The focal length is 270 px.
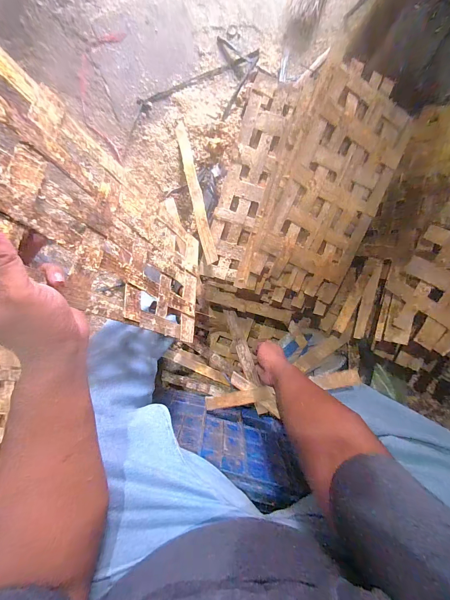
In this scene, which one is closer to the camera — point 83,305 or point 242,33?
point 83,305

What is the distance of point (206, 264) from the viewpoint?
627 mm

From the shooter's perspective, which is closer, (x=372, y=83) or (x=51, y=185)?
(x=51, y=185)

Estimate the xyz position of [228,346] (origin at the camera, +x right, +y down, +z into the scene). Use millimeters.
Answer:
(10, 130, 760)

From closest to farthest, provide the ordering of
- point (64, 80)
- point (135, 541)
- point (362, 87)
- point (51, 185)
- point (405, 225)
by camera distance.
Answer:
point (51, 185)
point (135, 541)
point (362, 87)
point (405, 225)
point (64, 80)

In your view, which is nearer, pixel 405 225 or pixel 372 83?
pixel 372 83

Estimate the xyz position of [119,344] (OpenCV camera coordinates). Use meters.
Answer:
(-0.193, 0.082, 0.500)

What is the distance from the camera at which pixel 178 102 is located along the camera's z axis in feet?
2.405

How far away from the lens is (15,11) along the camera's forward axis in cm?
67.8

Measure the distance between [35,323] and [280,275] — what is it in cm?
47.7

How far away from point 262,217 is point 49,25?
0.748 m

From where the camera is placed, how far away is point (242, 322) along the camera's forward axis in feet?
2.386

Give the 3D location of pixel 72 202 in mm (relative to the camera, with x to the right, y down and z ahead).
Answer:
(-180, -114, 321)

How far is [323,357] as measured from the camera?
2.356 feet

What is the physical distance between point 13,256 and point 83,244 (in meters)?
0.101

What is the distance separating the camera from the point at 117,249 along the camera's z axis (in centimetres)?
38.2

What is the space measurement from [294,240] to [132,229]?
1.113 feet

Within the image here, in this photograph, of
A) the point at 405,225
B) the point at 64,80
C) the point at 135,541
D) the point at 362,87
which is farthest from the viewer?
the point at 64,80

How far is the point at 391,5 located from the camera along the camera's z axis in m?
0.559

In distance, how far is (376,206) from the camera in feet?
2.023

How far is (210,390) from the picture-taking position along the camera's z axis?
774mm

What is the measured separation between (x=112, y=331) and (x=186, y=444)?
0.274 m

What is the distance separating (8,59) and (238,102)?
1.900 feet
